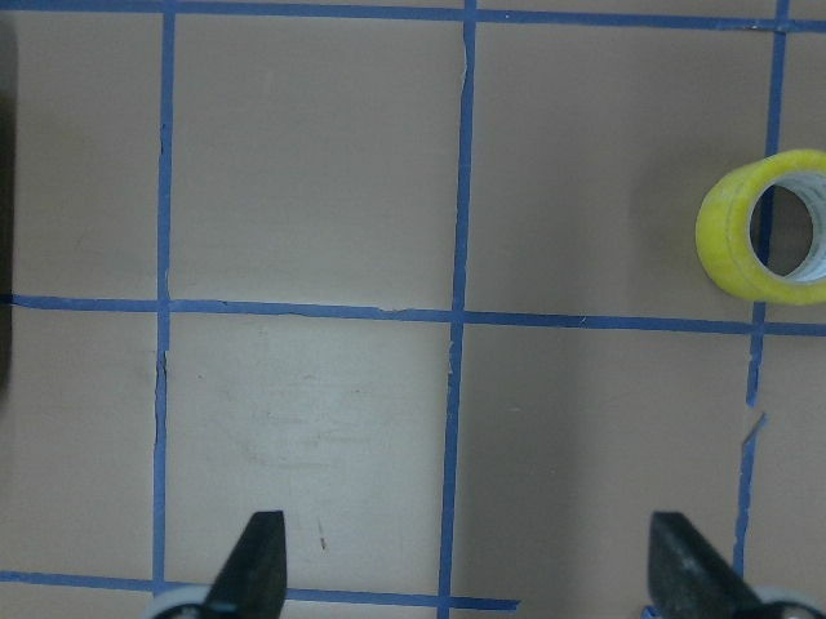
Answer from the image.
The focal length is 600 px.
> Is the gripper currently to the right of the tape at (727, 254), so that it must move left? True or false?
False
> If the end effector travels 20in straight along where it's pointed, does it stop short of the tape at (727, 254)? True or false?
False
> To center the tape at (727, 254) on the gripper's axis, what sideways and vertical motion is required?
Right: 8.4in, up: 2.7in
